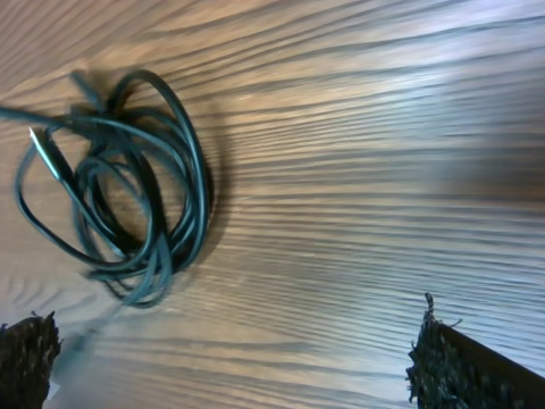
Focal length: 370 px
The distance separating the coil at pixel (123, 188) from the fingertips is 158 millimetres.
